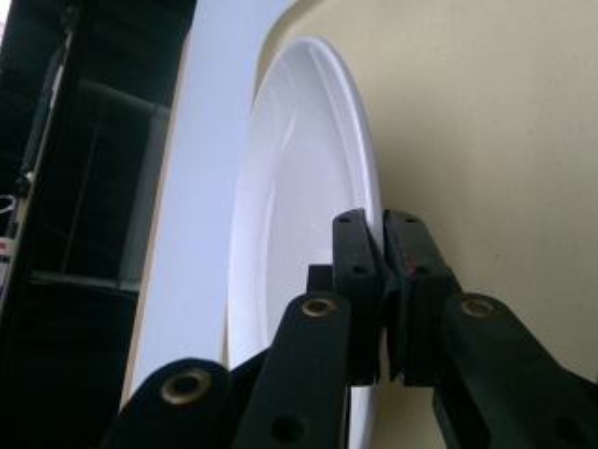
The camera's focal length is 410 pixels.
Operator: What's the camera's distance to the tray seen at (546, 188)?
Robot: 0.143 meters
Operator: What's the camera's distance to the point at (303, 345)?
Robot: 0.063 meters
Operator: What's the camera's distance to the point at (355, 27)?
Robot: 0.258 meters
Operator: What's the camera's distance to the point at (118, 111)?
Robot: 1.693 meters
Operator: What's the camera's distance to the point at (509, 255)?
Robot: 0.150 meters
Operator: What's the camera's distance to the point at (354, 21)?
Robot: 0.260 meters
